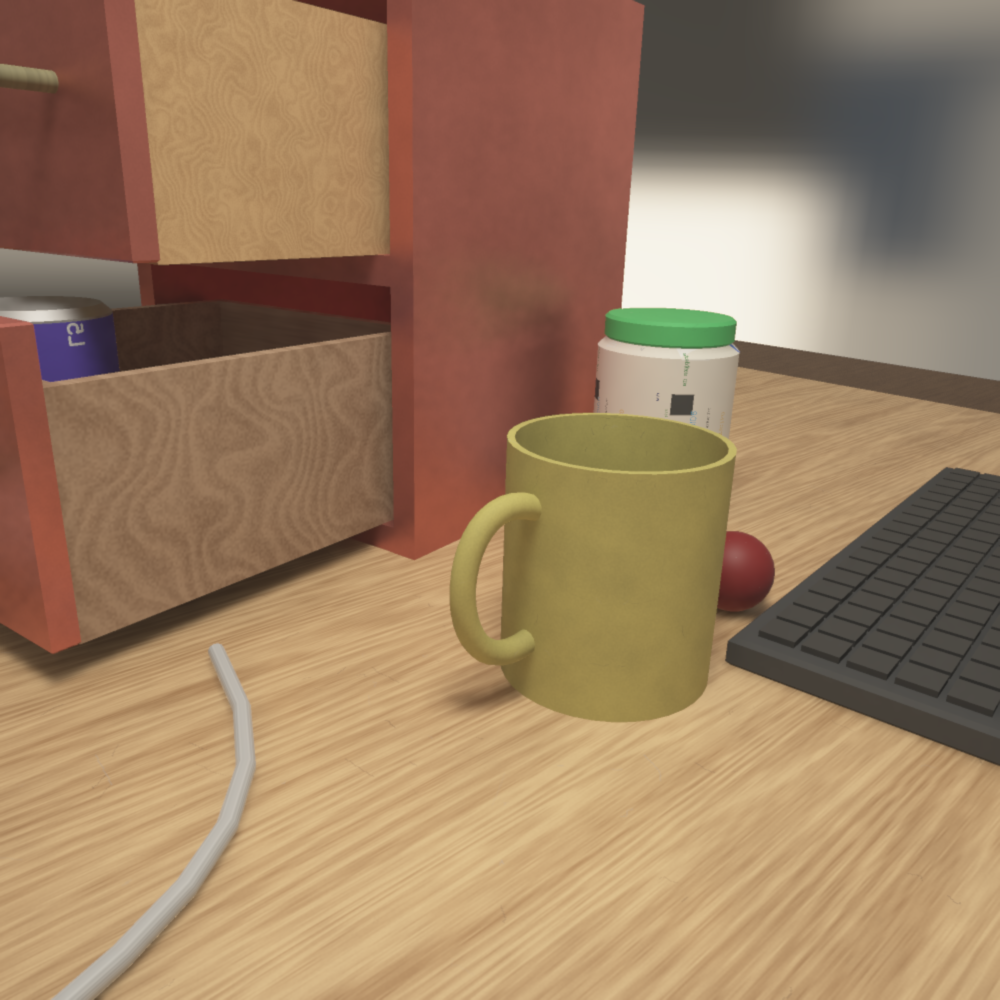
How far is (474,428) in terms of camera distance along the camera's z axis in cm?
49.4

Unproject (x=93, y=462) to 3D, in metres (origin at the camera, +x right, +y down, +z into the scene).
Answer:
(-0.159, -0.015, 0.335)

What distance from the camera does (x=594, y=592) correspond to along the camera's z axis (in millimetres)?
316

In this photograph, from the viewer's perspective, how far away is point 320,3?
492mm

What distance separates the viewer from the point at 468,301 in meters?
0.46

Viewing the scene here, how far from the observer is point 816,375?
4.33m

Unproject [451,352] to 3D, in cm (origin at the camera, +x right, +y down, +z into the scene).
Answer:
(-2.6, -8.0, 46.2)

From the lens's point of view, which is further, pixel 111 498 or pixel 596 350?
pixel 596 350

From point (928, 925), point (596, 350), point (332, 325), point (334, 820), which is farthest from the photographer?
point (596, 350)

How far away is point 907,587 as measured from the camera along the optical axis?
0.42 meters

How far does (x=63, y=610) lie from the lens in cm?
33.6

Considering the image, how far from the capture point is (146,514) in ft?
1.18

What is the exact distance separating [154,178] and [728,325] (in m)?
0.32

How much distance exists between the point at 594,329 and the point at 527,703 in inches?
12.41

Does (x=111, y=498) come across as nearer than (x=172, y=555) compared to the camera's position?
Yes

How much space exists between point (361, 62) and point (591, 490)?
244 millimetres

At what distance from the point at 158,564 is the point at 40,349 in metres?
0.10
